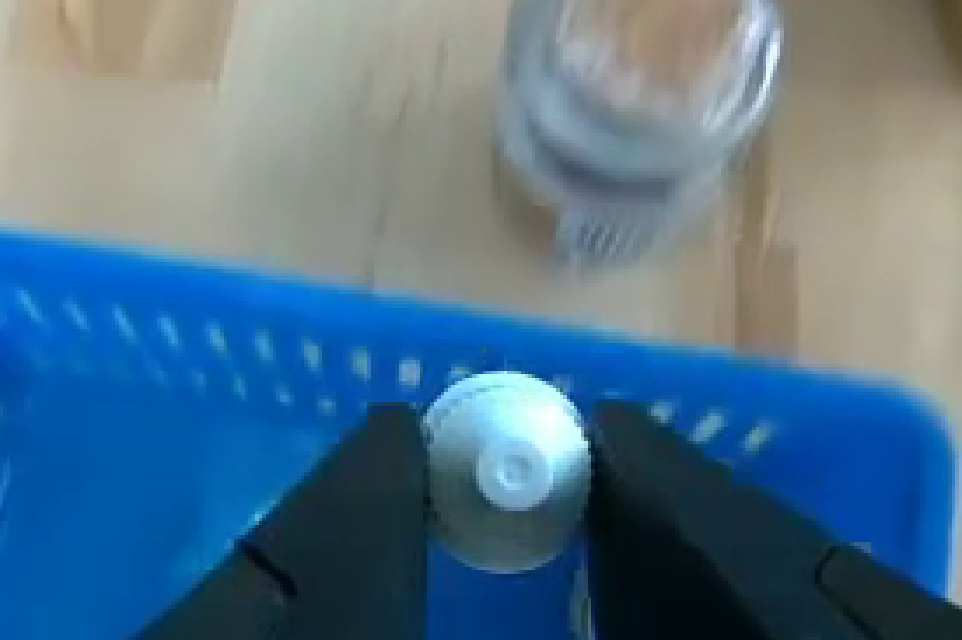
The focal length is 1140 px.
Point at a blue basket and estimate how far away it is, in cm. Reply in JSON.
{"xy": [40, 414], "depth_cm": 20.0}
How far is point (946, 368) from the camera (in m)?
0.20
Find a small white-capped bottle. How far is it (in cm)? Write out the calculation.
Pixel: (505, 431)
Endpoints: (500, 371), (518, 570)
Size in the image = √((518 - 500)² + (570 - 371)²) = 200 px
Real size ≈ 1.7 cm
Depth = focal length × real size / size in the image = 1140 × 1.7 / 200 = 9.7 cm
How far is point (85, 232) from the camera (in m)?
0.21
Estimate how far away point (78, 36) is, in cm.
22.0
